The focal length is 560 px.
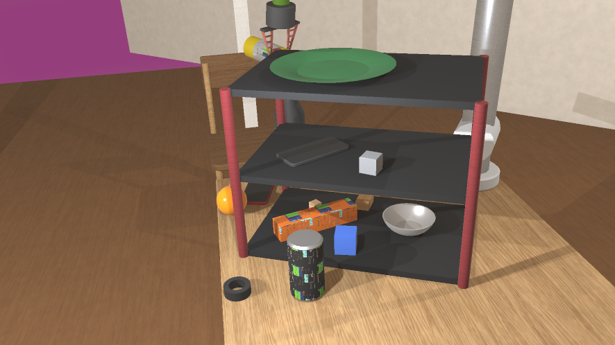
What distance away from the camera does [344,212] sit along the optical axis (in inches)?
48.88

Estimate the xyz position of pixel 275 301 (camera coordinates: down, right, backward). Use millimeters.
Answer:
(242, -60, -1047)

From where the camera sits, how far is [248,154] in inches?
101.49

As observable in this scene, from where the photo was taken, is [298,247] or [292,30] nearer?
[298,247]

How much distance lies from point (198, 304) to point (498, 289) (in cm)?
157.2

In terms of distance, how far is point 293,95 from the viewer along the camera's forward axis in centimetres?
98.9

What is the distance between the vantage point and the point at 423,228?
1.164 meters

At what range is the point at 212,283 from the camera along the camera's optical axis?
247.6 centimetres

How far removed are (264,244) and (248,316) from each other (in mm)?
211

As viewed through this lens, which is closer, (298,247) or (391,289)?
(298,247)

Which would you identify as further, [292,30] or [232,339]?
[292,30]

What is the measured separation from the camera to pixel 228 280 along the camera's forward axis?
3.546ft

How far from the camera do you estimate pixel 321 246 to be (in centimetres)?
100.4

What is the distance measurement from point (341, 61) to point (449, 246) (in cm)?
44.1

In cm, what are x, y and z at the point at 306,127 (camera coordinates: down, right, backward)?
(-10.6, -0.2, -131.1)

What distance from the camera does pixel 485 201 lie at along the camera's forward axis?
134.5cm

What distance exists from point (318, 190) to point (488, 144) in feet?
1.390

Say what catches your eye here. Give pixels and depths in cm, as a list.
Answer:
- block (364,201): 130.0 cm
- cube (345,240): 113.2 cm
- can (306,264): 100.2 cm
